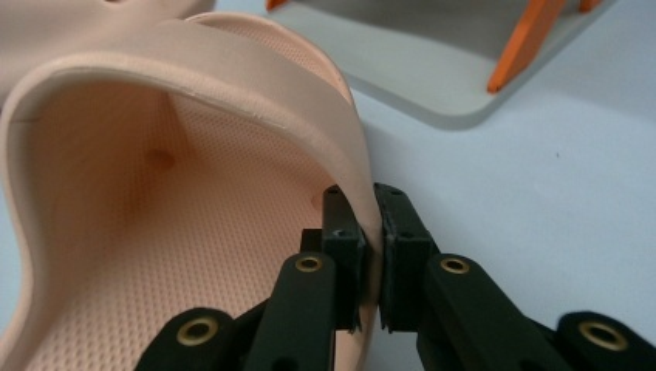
Operator: How far into the scene is point (548, 238), counting from the camera?
Robot: The photo places point (548, 238) at a depth of 0.144 m.
Operator: Say the depth of point (304, 27).
Robot: From the look of it, point (304, 27) is 0.299 m from the camera.
Operator: Estimate how far point (652, 141) lies from point (548, 238) in the physical scene.
Robot: The distance of point (548, 238) from point (652, 141) is about 0.081 m.
Operator: Using depth, how far is point (492, 197) from point (304, 27)?
Robot: The distance of point (492, 197) from point (304, 27) is about 0.225 m.
Operator: Tell me how far into the scene point (604, 300) sits, measured from the camera.
Robot: The range from the camera to point (604, 300) is 0.125 m.
Operator: Depth of point (556, 223) from the viewer?
Robot: Seen from the camera, point (556, 223) lies at a depth of 0.147 m.
Operator: From the camera, how far is point (652, 141)?
Robot: The distance between the lens and point (652, 141) is 0.164 m.
